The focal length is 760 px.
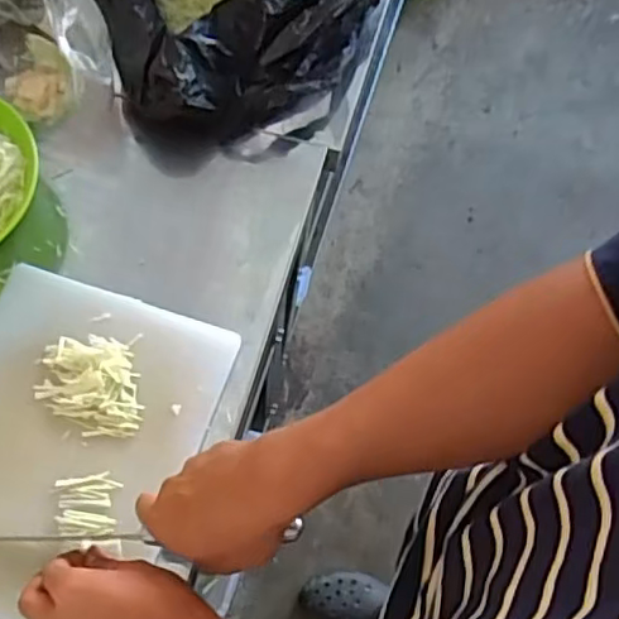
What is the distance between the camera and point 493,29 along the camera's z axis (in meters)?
1.791

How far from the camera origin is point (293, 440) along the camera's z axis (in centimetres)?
43.8

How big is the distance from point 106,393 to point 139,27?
1.048ft

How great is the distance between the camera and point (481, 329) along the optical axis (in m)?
0.423

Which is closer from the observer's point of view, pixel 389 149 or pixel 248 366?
pixel 248 366

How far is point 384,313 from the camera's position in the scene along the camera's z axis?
1513mm

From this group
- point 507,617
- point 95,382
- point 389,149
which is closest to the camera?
point 507,617

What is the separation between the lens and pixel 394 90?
1.677 metres

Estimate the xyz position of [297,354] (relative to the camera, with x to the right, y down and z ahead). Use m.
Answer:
(-0.026, 0.089, 1.455)

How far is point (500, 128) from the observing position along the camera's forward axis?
1.700 m

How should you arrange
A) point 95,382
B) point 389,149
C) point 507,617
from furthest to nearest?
point 389,149 > point 95,382 > point 507,617

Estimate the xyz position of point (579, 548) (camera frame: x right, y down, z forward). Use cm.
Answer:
(11.2, 10.1, 32.4)

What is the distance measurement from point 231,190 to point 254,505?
13.94 inches

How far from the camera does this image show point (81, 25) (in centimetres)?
66.0

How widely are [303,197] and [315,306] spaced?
0.789 meters

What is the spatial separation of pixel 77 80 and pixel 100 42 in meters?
0.045

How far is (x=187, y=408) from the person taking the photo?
1.979 ft

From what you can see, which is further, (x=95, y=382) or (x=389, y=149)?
(x=389, y=149)

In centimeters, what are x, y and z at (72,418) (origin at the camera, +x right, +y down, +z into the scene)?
(-19.0, 8.8, 58.9)

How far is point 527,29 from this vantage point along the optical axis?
180.9 centimetres

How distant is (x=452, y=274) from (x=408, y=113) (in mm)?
364

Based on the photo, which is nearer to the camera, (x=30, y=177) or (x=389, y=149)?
(x=30, y=177)

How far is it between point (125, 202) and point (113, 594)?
359 millimetres
